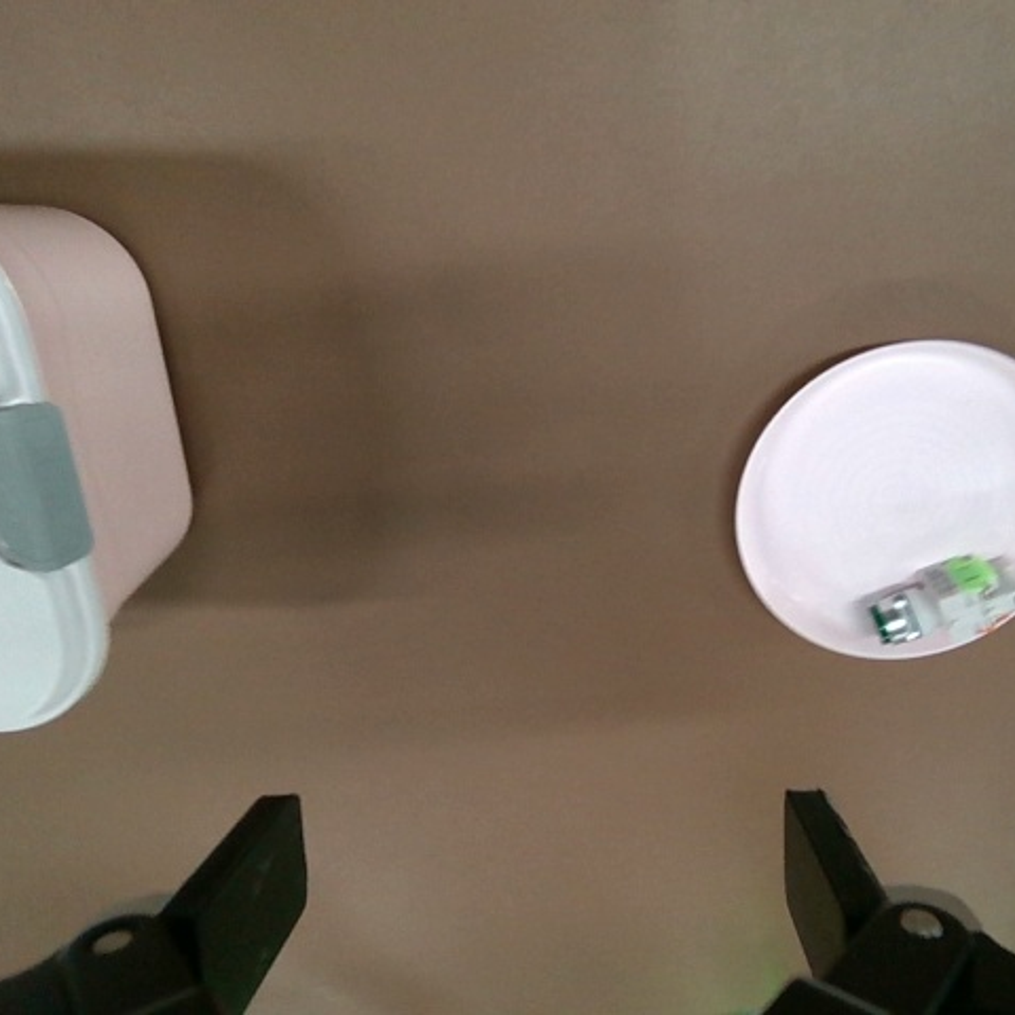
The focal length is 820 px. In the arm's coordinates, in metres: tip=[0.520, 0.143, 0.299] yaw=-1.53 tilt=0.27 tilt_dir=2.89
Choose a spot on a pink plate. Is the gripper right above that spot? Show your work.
Pink plate: pixel (912, 455)
Spot straight below the gripper: (617, 413)
Error right in the picture ≈ 0.160 m
Error up in the picture ≈ -0.022 m
Picture right, in the arm's axes = (cos(yaw), sin(yaw)) = (cos(-1.53), sin(-1.53)) = (0.041, -0.999)
Picture up, in the arm's axes = (-sin(yaw), cos(yaw)) = (0.999, 0.041)
Move = error right × picture right + error up × picture up = 0.160 × (0.041, -0.999) + (-0.022) × (0.999, 0.041) = (-0.015, -0.161) m
Goal = tip + move = (0.520, 0.143) + (-0.015, -0.161) = (0.505, -0.018) m
Length of the move = √((-0.015)² + (-0.161)²) = 0.162 m
Lined up (within 0.02 m)? 0.162 ≥ 0.02, so no
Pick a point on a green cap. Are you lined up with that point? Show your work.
Green cap: pixel (950, 597)
Spot straight below the gripper: (617, 413)
Error right in the picture ≈ 0.181 m
Error up in the picture ≈ -0.091 m
Picture right, in the arm's axes = (cos(yaw), sin(yaw)) = (cos(-1.53), sin(-1.53)) = (0.041, -0.999)
Picture up, in the arm's axes = (-sin(yaw), cos(yaw)) = (0.999, 0.041)
Move = error right × picture right + error up × picture up = 0.181 × (0.041, -0.999) + (-0.091) × (0.999, 0.041) = (-0.083, -0.185) m
Goal = tip + move = (0.520, 0.143) + (-0.083, -0.185) = (0.437, -0.042) m
Length of the move = √((-0.083)² + (-0.185)²) = 0.203 m
Lined up (within 0.02 m)? 0.203 ≥ 0.02, so no
